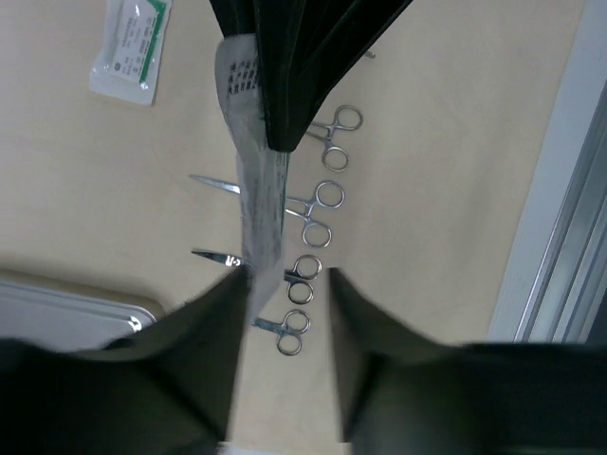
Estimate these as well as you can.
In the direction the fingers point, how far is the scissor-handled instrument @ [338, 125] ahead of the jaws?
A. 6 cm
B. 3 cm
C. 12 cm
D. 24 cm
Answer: D
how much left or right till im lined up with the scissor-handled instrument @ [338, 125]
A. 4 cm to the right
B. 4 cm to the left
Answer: A
